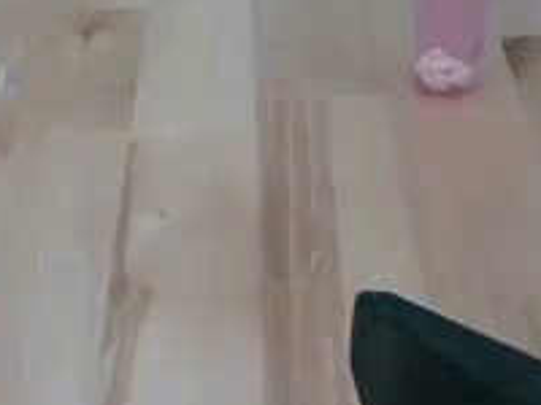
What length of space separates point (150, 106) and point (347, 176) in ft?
0.275

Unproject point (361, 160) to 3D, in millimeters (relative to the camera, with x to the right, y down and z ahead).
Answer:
(29, -15, 318)

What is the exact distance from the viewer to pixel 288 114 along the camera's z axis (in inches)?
13.27

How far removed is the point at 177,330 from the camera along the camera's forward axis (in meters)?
0.263

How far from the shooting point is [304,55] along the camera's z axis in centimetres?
36.6

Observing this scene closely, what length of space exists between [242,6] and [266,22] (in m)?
0.018

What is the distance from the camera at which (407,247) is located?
28.7 cm

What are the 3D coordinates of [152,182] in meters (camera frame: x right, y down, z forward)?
(-0.042, -0.007, 0.311)

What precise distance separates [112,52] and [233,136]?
80 millimetres

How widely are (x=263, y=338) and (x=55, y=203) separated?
0.093 meters

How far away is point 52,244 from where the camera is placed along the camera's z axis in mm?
289

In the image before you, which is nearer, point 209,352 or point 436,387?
point 436,387

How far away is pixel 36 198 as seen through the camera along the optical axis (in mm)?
306

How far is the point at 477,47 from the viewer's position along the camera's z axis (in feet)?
1.101

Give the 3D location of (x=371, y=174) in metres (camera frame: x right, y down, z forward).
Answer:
(0.032, -0.010, 0.313)

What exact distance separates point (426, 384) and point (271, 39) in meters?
0.295

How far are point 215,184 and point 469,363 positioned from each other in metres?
0.224

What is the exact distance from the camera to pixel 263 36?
0.377m

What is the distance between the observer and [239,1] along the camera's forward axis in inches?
15.77
